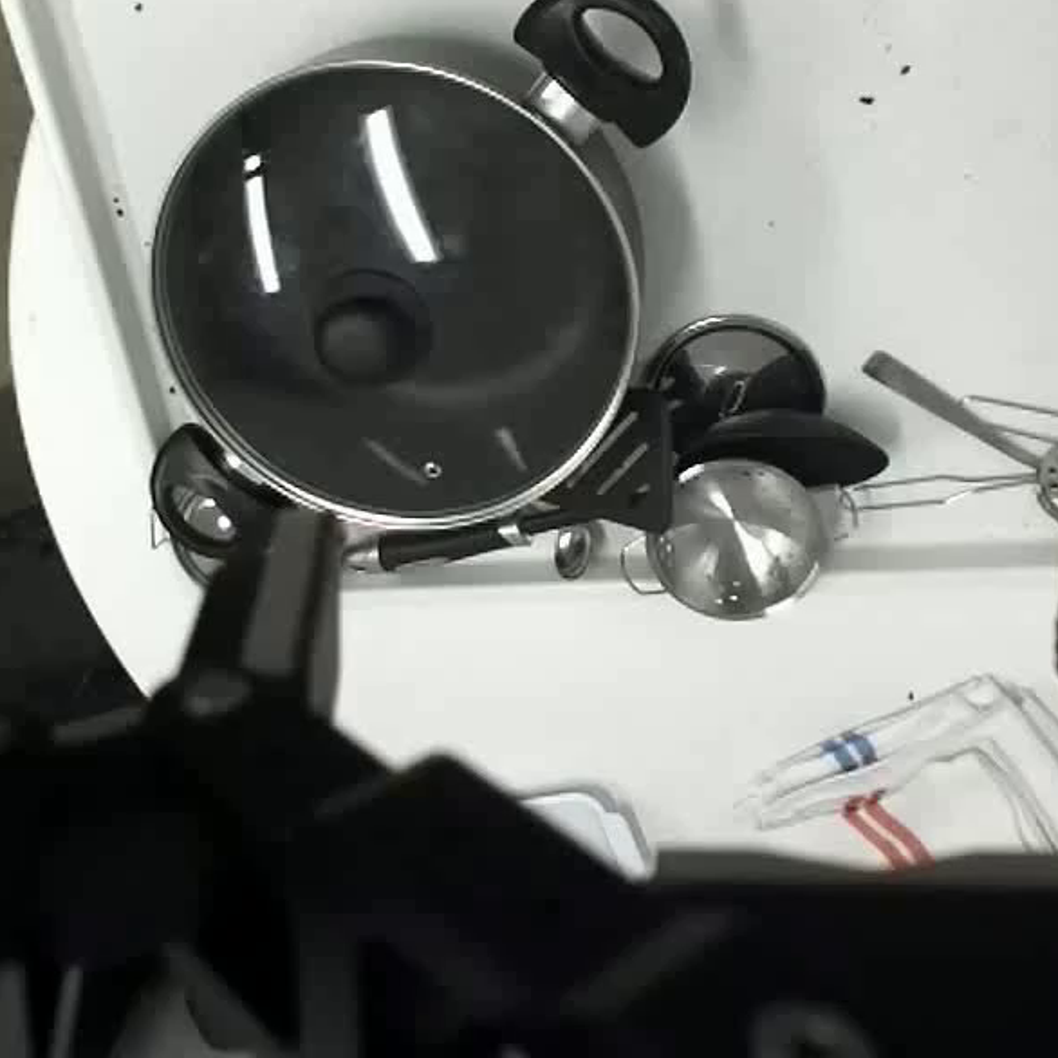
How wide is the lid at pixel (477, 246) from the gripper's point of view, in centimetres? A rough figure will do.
25 centimetres
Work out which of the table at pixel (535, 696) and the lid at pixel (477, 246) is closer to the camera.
the lid
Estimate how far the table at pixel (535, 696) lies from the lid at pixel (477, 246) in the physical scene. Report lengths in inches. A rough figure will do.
14 inches
